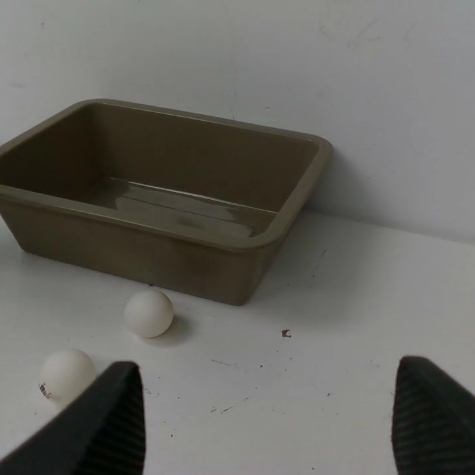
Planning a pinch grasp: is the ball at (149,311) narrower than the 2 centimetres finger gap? nope
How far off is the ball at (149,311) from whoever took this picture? 19.5 inches
